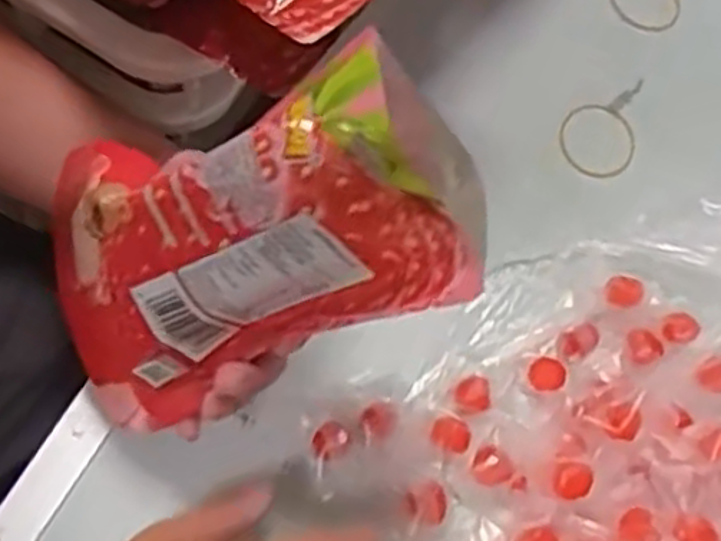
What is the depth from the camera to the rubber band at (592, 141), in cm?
57.5
